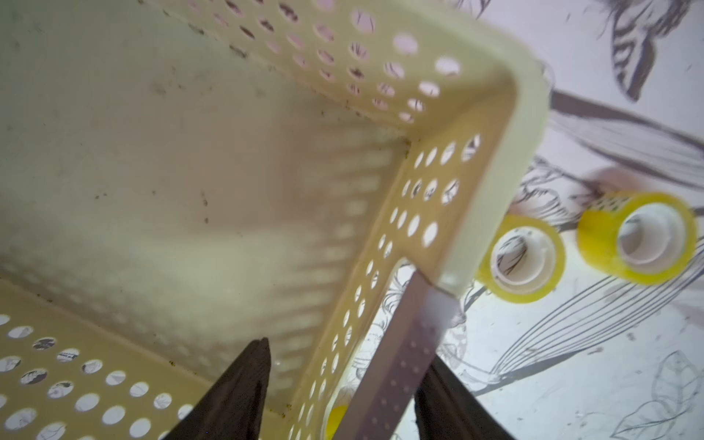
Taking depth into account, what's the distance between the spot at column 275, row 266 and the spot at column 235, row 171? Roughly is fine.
Approximately 6 cm.
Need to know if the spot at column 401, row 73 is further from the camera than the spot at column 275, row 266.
Nope.
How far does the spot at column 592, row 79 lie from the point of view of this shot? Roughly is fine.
Close to 14 cm.
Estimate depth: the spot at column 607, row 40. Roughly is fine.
That's 14 cm.
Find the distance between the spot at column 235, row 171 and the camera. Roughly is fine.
15 cm, roughly.
